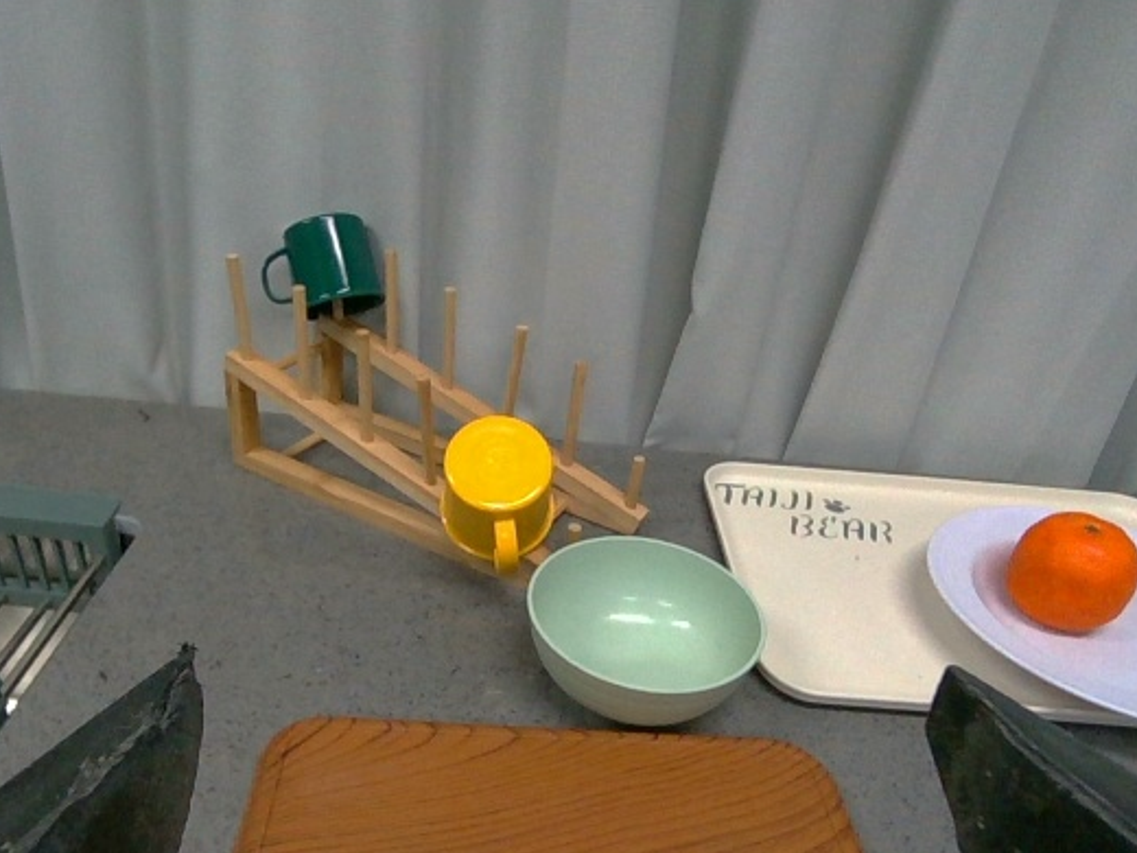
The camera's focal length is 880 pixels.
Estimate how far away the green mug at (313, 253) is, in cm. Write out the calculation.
Actual size ≈ 7.1 cm
Edge pixels: (304, 219), (329, 309)
Apparent size = √((329 - 304)² + (309 - 219)²) = 93 px
Distance from the camera = focal length · actual size / apparent size = 880 · 7.1 / 93 = 67.2 cm
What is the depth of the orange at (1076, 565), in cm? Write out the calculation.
Actual size ≈ 7.8 cm
Edge pixels: (1046, 626), (1100, 519)
Apparent size = √((1100 - 1046)² + (626 - 519)²) = 120 px
Distance from the camera = focal length · actual size / apparent size = 880 · 7.8 / 120 = 57.2 cm
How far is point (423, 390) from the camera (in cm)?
59.1
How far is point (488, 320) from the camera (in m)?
0.73
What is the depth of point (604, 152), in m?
0.64
